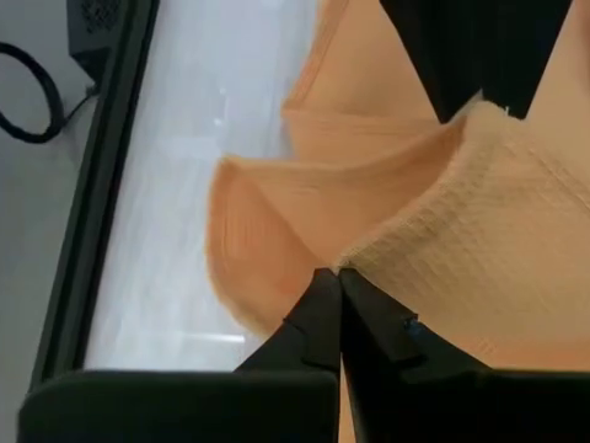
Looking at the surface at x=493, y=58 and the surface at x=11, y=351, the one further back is the surface at x=11, y=351.
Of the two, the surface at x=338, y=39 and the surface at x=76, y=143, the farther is the surface at x=76, y=143.
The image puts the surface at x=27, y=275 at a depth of 117.2 cm.
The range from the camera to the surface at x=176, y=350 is 25.8 cm.
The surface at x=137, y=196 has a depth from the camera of 28.8 cm.
